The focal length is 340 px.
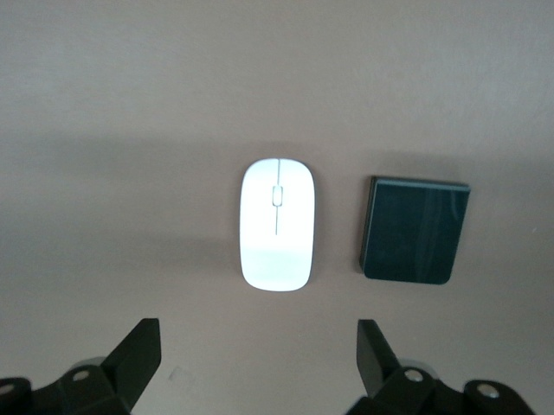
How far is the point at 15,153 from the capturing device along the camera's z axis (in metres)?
0.279

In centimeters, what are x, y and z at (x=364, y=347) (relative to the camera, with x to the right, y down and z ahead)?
(3.5, 5.6, 13.8)

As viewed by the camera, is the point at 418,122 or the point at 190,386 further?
the point at 190,386

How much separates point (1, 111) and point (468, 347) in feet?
1.466

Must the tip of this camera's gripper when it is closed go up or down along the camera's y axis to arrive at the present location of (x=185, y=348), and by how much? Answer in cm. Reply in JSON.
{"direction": "down", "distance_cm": 7.0}

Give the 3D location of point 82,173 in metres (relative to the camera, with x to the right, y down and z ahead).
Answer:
(-0.166, -0.032, 0.280)

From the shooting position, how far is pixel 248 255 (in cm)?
26.6

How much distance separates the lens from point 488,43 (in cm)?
23.5

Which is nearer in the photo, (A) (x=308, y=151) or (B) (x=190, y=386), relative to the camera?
(A) (x=308, y=151)

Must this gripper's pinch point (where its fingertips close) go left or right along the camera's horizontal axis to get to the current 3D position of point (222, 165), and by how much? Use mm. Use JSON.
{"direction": "left", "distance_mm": 35}

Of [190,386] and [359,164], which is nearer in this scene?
[359,164]

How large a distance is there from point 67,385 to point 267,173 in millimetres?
181

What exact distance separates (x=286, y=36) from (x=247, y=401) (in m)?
0.331

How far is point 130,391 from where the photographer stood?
0.121 metres

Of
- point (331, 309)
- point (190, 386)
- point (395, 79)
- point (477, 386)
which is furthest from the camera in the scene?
point (190, 386)

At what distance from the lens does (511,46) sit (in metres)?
0.235

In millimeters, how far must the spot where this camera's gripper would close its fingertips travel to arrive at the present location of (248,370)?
183

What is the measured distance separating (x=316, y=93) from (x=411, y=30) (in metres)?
0.079

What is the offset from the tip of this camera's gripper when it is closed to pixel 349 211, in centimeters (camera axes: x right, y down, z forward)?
(6.7, -6.2, 10.9)

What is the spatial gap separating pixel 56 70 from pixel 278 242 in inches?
8.60

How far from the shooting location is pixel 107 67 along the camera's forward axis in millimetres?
256

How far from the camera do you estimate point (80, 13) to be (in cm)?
24.7

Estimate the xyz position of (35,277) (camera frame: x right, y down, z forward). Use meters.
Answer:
(-0.227, 0.062, 0.310)

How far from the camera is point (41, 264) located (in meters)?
0.305

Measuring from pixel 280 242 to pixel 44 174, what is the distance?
0.684ft

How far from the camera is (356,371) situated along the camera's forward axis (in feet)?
1.031

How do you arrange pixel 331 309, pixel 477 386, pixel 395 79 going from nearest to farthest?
1. pixel 477 386
2. pixel 395 79
3. pixel 331 309
